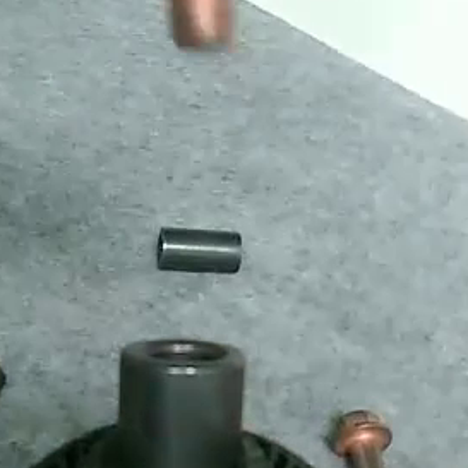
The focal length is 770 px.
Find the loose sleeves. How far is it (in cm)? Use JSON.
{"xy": [198, 251], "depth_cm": 31.8}
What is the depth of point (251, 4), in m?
0.586
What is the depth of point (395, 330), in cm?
32.1
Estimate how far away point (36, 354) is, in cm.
27.2
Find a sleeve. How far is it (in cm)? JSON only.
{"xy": [180, 384], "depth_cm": 11.3}
